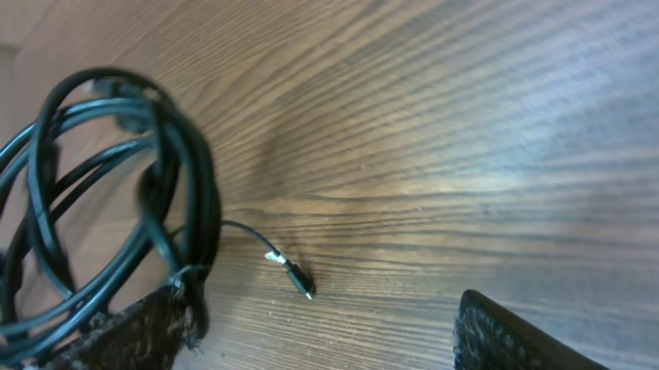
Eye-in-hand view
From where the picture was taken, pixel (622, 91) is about 15cm away.
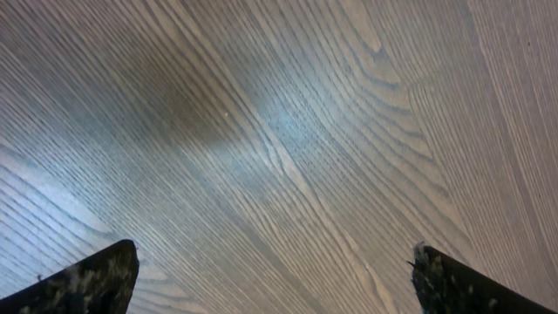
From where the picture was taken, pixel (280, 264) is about 29cm away.
